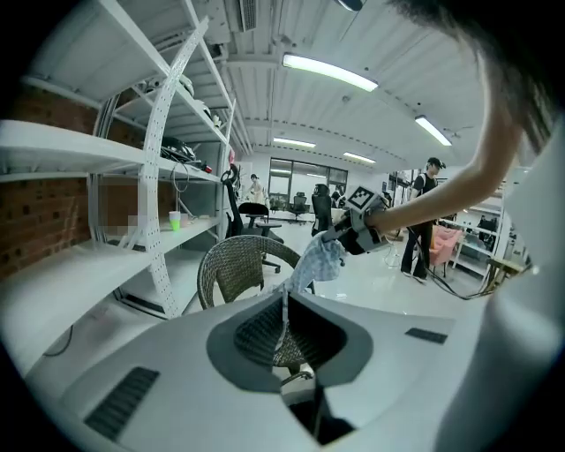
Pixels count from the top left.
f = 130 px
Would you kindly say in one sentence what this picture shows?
A fisheye view of a bright indoor workspace shows an arm reaching in from the right, with a device bearing a black-and-white square marker at the hand, near a light blue patterned cloth and a woven chair.
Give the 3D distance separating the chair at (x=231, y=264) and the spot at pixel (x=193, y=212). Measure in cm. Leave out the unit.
127
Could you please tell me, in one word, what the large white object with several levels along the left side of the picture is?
Shelf
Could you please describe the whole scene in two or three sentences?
This is a wide fisheye view of a bright room with a white ceiling, long ceiling lights and a pale floor. White shelves stand in front of a brick wall on the left, and a woven chair is near the middle, close to a light blue patterned cloth at the end of an outstretched arm. In the background there are more chairs, windows and a person in dark clothes and a cap standing on the right.
